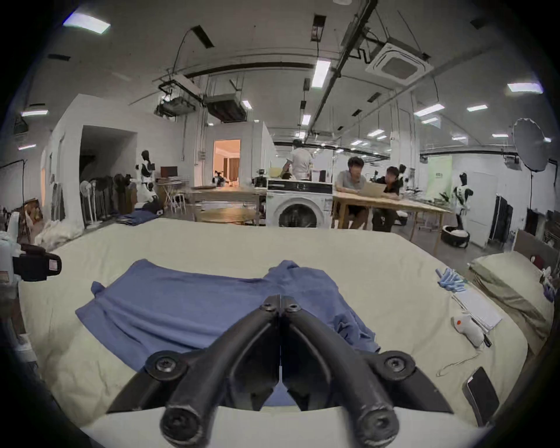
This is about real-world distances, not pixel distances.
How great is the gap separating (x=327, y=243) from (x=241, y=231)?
0.451 meters

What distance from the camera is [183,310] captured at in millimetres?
290

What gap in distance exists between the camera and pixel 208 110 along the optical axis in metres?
4.315

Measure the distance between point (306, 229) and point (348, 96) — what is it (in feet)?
27.678

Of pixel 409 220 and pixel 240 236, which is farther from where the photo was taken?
pixel 409 220

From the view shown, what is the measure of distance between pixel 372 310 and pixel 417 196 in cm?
472.4

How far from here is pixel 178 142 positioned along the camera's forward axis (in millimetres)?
5002

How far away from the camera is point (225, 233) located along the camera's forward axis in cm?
83.3

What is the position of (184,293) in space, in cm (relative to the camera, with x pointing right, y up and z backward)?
(-23.2, -16.9, -33.9)

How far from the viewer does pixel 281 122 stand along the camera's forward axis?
8.015 m

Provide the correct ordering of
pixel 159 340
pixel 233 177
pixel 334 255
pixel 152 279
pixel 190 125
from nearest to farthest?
pixel 159 340, pixel 152 279, pixel 334 255, pixel 190 125, pixel 233 177

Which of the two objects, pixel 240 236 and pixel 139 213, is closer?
pixel 240 236

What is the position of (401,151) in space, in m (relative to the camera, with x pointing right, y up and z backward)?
(4.641, 2.772, -4.826)

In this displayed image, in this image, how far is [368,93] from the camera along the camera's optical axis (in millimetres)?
5156

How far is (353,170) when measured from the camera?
6.640ft

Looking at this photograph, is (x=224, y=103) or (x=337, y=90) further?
(x=337, y=90)

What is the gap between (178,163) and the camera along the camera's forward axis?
521.5cm

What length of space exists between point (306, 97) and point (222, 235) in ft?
29.125

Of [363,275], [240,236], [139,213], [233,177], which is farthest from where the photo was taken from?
[233,177]

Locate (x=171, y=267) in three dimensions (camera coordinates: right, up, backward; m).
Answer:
(-0.351, -0.140, -0.451)

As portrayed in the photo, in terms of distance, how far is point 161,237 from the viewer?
2.240 ft

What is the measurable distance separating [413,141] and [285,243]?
725.8 cm

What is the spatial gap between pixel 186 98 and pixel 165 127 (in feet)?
4.055
